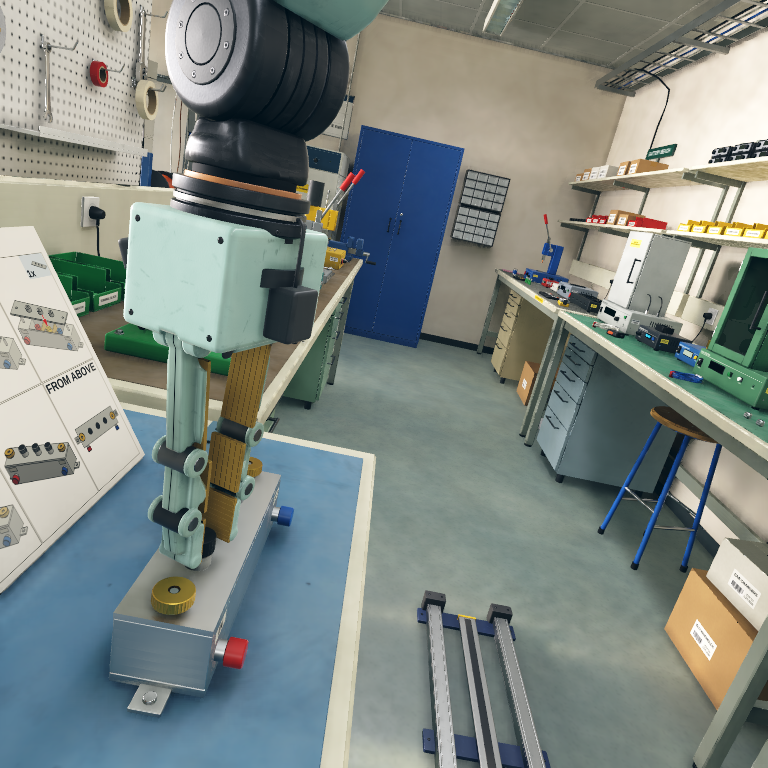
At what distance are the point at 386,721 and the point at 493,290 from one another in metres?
4.558

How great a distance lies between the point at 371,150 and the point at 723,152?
2.808 meters

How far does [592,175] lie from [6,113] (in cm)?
446.8

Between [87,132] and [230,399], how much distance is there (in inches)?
58.46

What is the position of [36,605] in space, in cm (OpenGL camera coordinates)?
(-29.1, -18.6, -46.8)

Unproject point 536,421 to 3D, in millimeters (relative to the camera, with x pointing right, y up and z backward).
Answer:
(938, -231, -3434)

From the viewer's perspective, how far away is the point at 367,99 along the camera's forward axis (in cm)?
507.4

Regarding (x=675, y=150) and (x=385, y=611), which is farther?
(x=675, y=150)

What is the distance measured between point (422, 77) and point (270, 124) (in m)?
5.345

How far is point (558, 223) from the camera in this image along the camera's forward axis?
5360 mm

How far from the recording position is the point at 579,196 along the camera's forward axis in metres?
5.280

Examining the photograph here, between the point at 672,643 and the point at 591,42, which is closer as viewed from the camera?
the point at 672,643

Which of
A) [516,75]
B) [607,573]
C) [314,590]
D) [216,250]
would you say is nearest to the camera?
[216,250]

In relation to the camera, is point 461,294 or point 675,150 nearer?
point 675,150

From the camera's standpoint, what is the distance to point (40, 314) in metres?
0.609

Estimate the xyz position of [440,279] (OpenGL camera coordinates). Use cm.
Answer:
(56.2, 103.9, -555.1)

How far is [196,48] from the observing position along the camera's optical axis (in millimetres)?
320

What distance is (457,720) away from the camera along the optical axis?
1.477 m

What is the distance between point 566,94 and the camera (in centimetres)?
502.0

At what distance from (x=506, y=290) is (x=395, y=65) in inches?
90.14

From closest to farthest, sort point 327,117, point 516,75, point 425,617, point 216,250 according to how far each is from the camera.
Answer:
point 216,250
point 327,117
point 425,617
point 516,75

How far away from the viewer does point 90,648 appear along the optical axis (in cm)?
44.0

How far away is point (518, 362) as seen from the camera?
4.687 m
